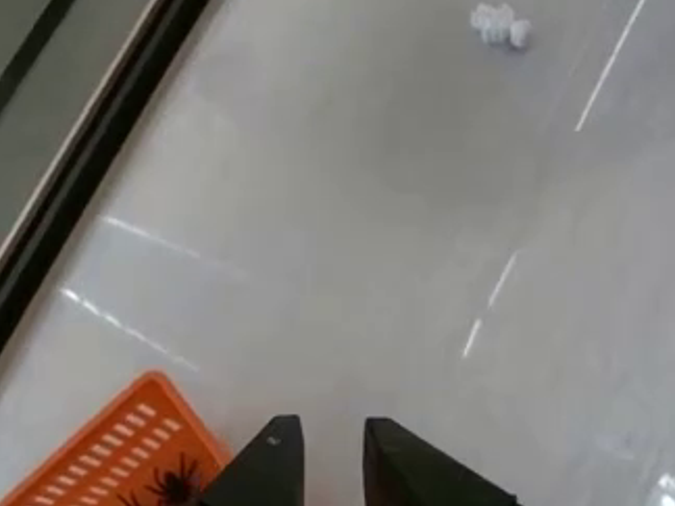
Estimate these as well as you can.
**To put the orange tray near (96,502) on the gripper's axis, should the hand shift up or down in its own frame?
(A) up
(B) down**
B

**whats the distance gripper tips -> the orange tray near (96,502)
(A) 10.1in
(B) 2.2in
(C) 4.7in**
A

